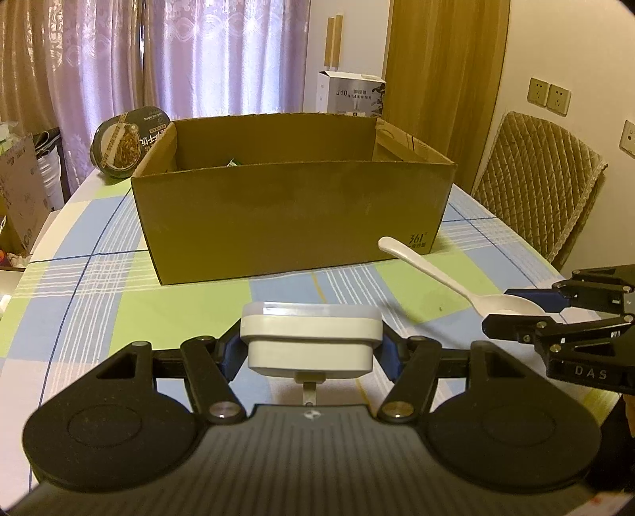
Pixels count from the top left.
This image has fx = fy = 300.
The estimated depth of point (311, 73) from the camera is 123.3 cm.
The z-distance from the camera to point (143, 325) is 24.5 cm.
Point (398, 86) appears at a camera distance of 73.0 cm.
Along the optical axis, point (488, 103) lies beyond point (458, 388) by 62.0 cm.
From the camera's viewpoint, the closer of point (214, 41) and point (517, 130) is point (517, 130).
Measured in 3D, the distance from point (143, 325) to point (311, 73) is 136.6 cm.
